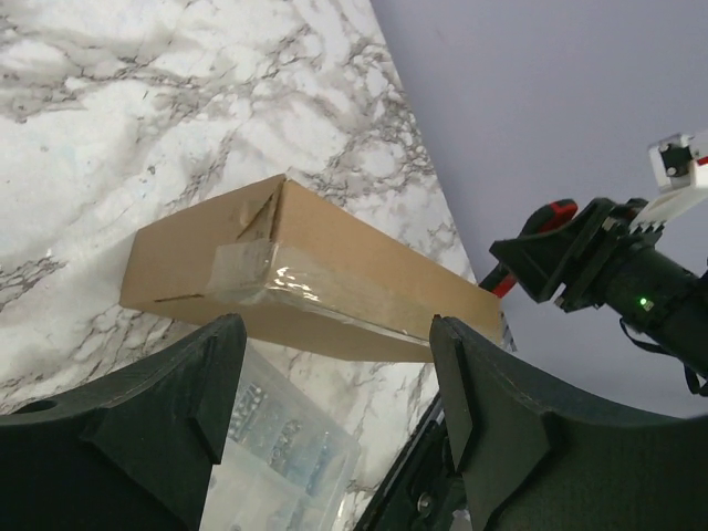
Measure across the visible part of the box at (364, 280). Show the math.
Real size ≈ 30.2 cm
Opposite edges: (145, 227), (498, 313)
Size in pixels = √((498 - 145)² + (313 - 227)²) = 363 px
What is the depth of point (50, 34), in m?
0.32
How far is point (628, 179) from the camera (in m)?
0.61
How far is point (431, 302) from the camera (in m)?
0.31
